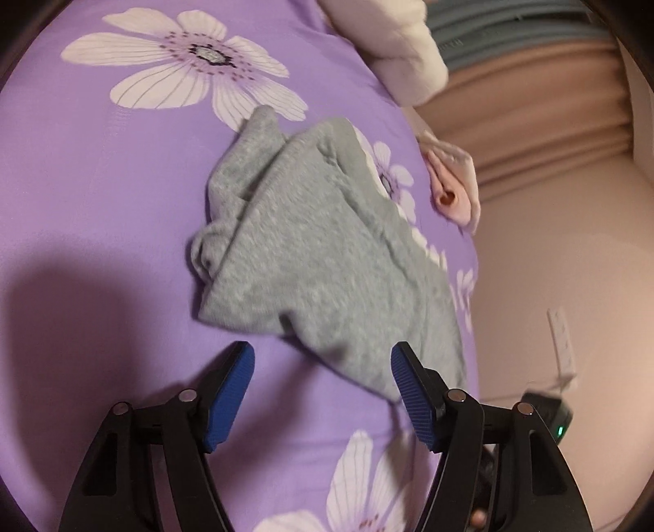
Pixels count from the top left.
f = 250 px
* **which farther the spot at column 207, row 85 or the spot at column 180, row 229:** spot at column 207, row 85
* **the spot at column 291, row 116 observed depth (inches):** 8.5
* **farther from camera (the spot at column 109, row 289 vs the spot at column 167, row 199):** spot at column 167, row 199
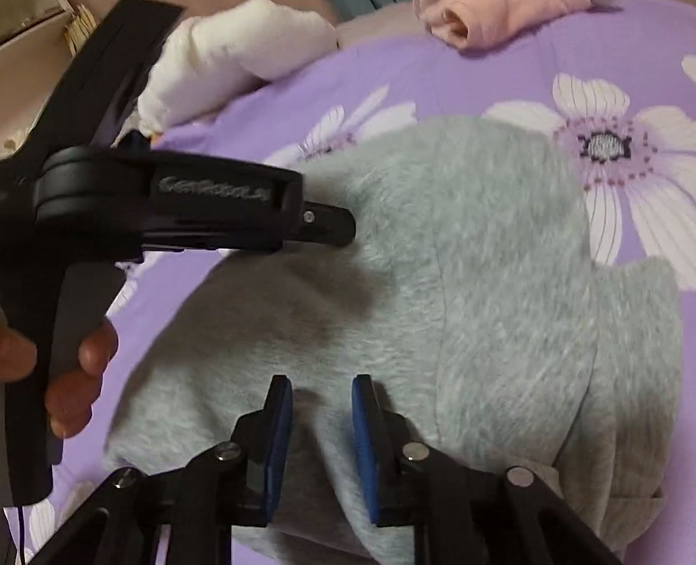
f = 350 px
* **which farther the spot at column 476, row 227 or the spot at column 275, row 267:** spot at column 275, row 267
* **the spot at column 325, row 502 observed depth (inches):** 4.0
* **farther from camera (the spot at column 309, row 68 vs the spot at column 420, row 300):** spot at column 309, row 68
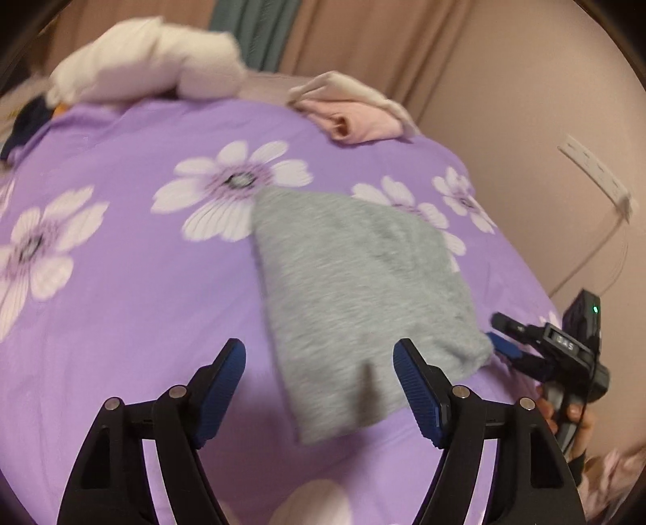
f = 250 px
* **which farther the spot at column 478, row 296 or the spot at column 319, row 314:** spot at column 478, row 296
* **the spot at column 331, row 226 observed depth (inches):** 9.4
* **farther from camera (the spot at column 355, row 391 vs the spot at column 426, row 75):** spot at column 426, row 75
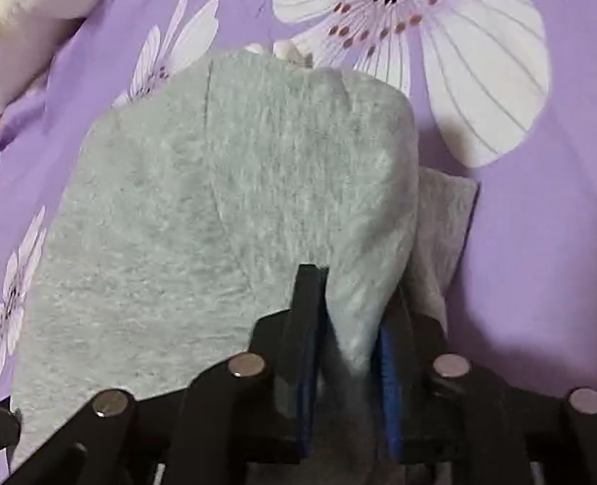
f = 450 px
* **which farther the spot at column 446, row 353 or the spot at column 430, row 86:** spot at column 430, row 86
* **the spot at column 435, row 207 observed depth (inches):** 4.8
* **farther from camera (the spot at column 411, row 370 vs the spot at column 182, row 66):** spot at column 182, row 66
